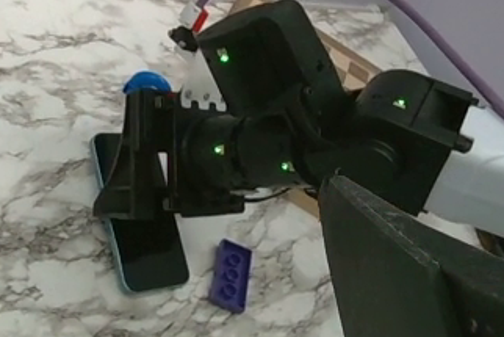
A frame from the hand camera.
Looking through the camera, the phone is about 54.3 cm away.
